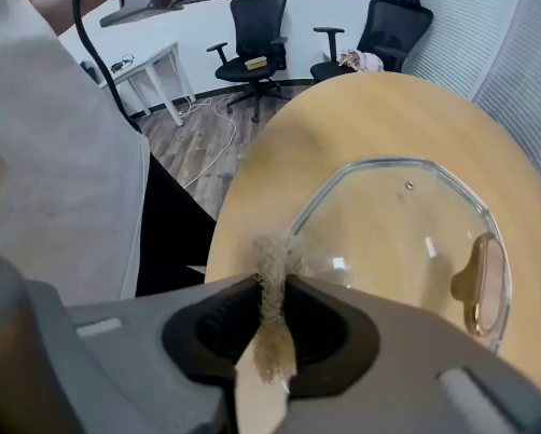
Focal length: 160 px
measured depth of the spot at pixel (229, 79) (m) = 0.981
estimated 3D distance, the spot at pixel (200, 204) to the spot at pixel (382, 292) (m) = 1.116
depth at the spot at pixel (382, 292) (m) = 0.124
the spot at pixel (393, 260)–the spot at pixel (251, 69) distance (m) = 1.441
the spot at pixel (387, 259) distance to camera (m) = 0.133
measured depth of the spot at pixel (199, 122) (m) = 1.440
